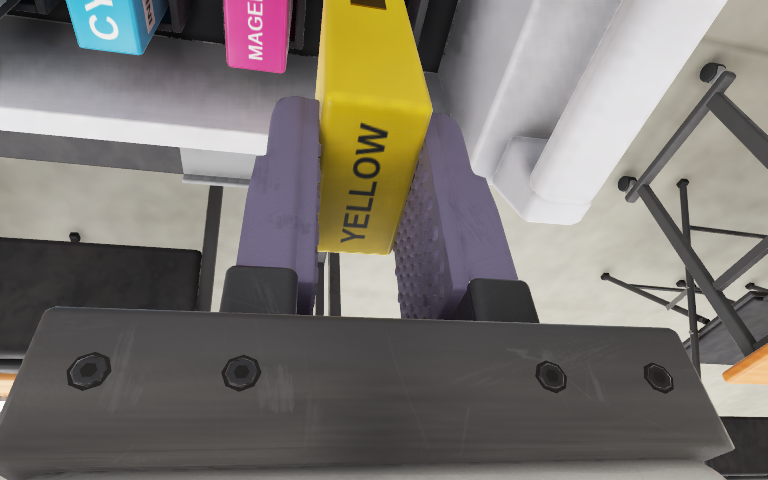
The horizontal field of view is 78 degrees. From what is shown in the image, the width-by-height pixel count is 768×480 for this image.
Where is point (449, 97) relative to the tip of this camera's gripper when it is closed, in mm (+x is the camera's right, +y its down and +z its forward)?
(42, -55, 126)

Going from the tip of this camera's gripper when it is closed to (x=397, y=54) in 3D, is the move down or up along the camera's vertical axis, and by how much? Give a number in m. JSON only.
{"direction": "up", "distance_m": 0.024}

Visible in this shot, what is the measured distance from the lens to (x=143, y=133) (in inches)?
8.06

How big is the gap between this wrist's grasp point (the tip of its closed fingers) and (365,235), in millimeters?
20

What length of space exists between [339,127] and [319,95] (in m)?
0.024

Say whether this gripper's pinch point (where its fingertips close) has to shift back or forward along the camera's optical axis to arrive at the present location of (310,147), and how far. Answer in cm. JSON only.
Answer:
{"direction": "back", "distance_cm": 2.8}

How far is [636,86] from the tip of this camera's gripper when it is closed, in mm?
91

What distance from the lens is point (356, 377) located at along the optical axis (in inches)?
2.50

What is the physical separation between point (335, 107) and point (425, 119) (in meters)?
0.020

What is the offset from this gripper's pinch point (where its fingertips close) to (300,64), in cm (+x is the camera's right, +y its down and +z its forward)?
(-3.8, -7.4, 12.8)

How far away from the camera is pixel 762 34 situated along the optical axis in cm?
125.3

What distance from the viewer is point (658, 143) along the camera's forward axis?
149.7 centimetres

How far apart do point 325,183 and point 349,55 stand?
3.0 centimetres

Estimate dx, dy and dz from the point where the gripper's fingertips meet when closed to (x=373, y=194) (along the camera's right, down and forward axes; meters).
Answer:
(0.004, 0.010, -0.010)

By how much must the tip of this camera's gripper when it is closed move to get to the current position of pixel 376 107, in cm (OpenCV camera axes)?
(0.5, -0.7, -2.8)

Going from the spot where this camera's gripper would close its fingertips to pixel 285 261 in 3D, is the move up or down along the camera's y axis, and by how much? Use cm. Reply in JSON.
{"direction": "down", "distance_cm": 2.5}

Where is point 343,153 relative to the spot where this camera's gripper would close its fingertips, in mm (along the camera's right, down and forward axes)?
(-3, 1, -20)

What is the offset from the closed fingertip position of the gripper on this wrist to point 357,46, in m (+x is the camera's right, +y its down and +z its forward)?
(0.000, -0.026, -0.015)

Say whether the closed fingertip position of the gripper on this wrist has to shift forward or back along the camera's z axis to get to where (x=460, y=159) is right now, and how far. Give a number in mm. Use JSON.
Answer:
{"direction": "back", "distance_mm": 22}

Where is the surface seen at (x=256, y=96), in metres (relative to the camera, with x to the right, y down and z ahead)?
(-0.061, -0.069, 0.229)
